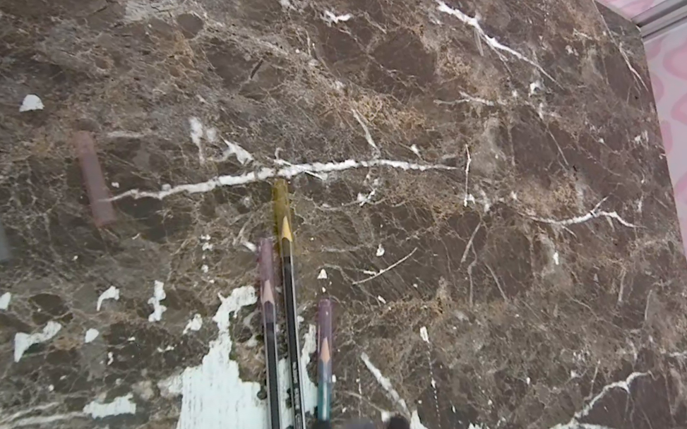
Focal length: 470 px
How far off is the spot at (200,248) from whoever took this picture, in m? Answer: 0.284m
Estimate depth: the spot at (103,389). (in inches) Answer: 9.7in
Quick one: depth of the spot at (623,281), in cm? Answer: 52.9cm
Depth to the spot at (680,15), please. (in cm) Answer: 67.4cm
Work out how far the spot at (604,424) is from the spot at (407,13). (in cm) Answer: 40.8cm
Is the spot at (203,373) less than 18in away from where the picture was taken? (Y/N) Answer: Y
